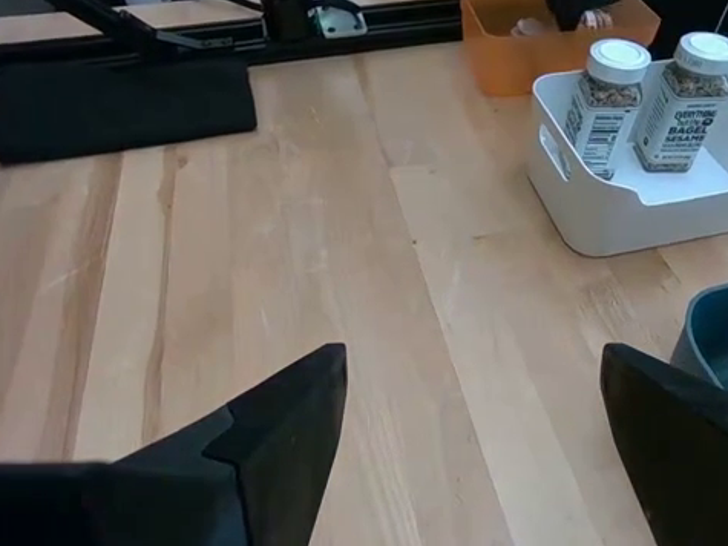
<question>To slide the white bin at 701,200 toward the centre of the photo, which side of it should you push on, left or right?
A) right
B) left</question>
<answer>A</answer>
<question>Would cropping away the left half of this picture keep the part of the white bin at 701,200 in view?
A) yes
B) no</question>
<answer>A</answer>
